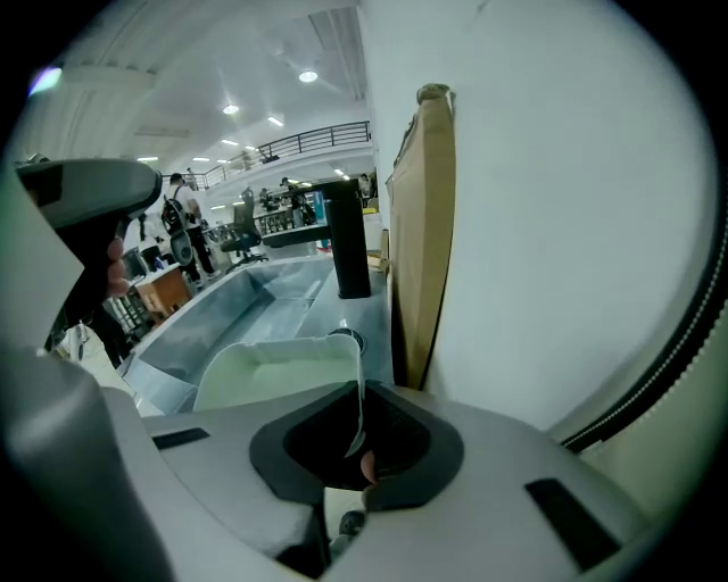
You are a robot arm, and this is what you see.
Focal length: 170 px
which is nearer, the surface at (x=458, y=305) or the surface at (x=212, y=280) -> surface at (x=458, y=305)
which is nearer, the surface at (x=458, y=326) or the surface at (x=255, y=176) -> surface at (x=458, y=326)
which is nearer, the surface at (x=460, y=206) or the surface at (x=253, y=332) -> surface at (x=460, y=206)
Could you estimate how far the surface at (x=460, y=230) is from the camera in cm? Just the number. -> 7.8
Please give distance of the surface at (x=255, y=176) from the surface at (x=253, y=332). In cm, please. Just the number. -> 707.1
